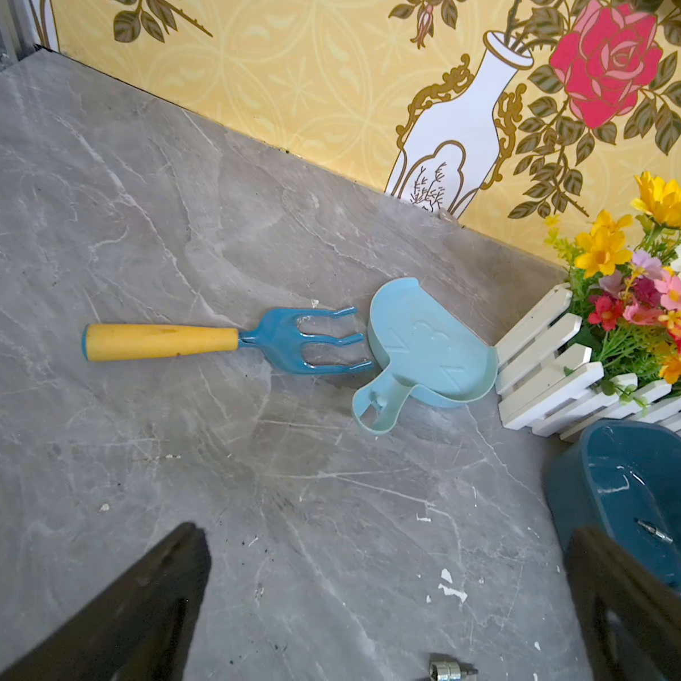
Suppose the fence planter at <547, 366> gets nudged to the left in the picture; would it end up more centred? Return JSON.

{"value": "yes"}

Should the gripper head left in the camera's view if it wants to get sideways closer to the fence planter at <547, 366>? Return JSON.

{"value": "no"}

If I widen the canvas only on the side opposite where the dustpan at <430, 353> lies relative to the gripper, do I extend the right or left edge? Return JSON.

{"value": "left"}

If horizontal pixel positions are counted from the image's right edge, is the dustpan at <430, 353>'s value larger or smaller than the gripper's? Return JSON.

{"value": "smaller"}

